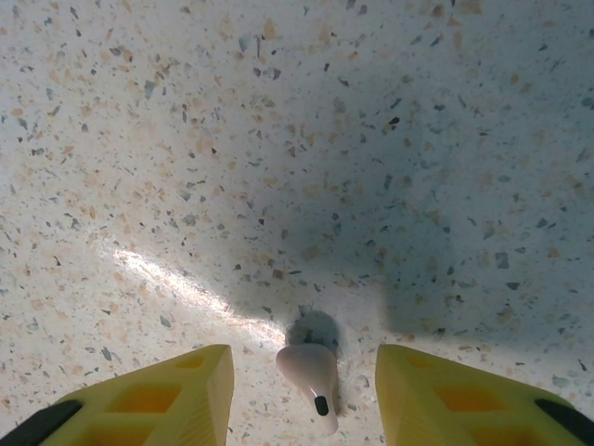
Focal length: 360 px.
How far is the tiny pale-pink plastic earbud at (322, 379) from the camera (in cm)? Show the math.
Actual size ≈ 1.2 cm
Edges: (303, 394), (337, 368)
Size in pixels = √((337 - 303)² + (394 - 368)²) = 43 px
Depth = focal length × actual size / size in pixels = 360 × 1.2 / 43 = 10.0 cm
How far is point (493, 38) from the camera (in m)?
0.079
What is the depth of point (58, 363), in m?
0.124
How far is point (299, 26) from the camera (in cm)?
8.4
